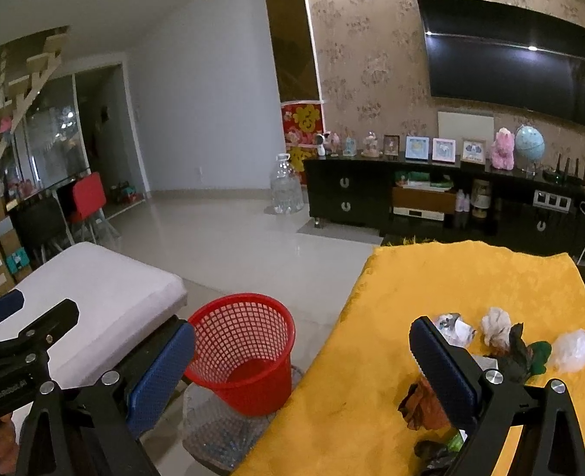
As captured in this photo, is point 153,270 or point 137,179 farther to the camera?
point 137,179

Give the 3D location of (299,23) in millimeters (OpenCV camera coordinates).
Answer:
(31, -1521, 1440)

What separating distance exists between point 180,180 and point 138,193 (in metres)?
1.13

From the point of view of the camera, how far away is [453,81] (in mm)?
1093

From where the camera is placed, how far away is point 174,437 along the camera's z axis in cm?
56.2

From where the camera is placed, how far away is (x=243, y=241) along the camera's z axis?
65.21 inches

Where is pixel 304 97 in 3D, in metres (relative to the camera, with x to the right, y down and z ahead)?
(0.079, -0.998, 1.713)

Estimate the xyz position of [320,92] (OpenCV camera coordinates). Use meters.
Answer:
(0.187, -1.016, 1.660)

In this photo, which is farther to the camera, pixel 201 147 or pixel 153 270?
pixel 201 147

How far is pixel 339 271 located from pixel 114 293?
947mm

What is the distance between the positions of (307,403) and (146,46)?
3.69 m

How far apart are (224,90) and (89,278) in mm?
2026

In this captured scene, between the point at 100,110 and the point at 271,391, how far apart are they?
194.25 inches

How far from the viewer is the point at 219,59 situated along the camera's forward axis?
1.92m

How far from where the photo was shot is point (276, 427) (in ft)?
0.87

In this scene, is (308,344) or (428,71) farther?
(428,71)

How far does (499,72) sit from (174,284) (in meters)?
1.77

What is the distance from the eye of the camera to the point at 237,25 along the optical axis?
1675mm

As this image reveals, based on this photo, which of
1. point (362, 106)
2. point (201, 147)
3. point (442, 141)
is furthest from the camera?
point (201, 147)

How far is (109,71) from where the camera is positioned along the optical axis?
8.877 feet

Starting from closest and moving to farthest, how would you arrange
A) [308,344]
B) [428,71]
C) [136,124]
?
1. [308,344]
2. [428,71]
3. [136,124]

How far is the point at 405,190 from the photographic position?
130.8cm

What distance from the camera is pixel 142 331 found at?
1.596 ft
